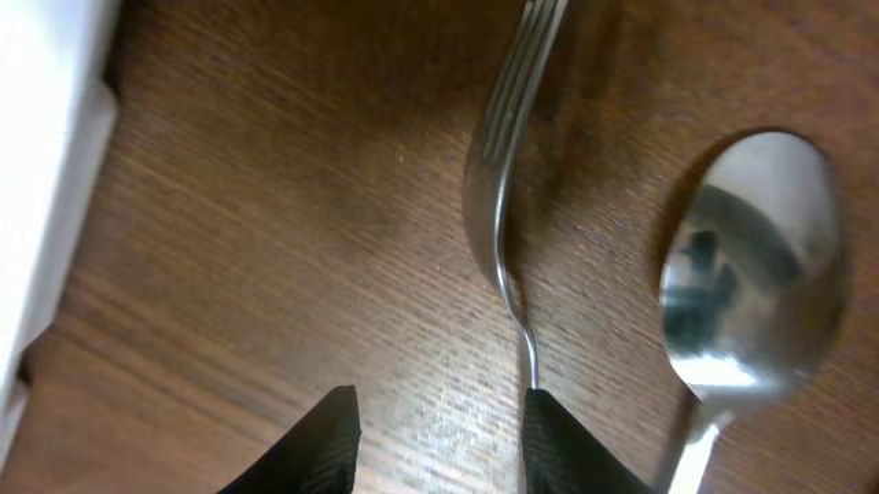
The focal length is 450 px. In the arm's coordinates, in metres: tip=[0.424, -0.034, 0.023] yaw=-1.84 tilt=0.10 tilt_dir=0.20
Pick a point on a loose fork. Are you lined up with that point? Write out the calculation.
Loose fork: at (486, 201)
Where the gripper would land: (441, 331)
Error right in the image ≈ 0.011 m
Error up in the image ≈ 0.038 m
Image right, in the arm's axes = (cos(yaw), sin(yaw)) = (cos(-1.84), sin(-1.84)) = (-0.266, -0.964)
Image up, in the arm's axes = (-sin(yaw), cos(yaw)) = (0.964, -0.266)
Move = error right · image right + error up · image up = 0.011 · (-0.266, -0.964) + 0.038 · (0.964, -0.266) = (0.034, -0.021) m
Target = tip + move = (0.424, -0.034) + (0.034, -0.021) = (0.458, -0.055) m
Length of the move = √(0.034² + (-0.021)²) = 0.040 m
Lined up (within 0.02 m)? 0.040 ≥ 0.02, so no
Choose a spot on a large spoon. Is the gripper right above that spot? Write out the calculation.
Large spoon: at (749, 276)
Where the gripper would land: (441, 331)
Error right in the image ≈ 0.080 m
Error up in the image ≈ 0.019 m
Image right, in the arm's axes = (cos(yaw), sin(yaw)) = (cos(-1.84), sin(-1.84)) = (-0.266, -0.964)
Image up, in the arm's axes = (-sin(yaw), cos(yaw)) = (0.964, -0.266)
Move = error right · image right + error up · image up = 0.080 · (-0.266, -0.964) + 0.019 · (0.964, -0.266) = (-0.003, -0.082) m
Target = tip + move = (0.424, -0.034) + (-0.003, -0.082) = (0.421, -0.116) m
Length of the move = √((-0.003)² + (-0.082)²) = 0.082 m
Lined up (within 0.02 m)? 0.082 ≥ 0.02, so no
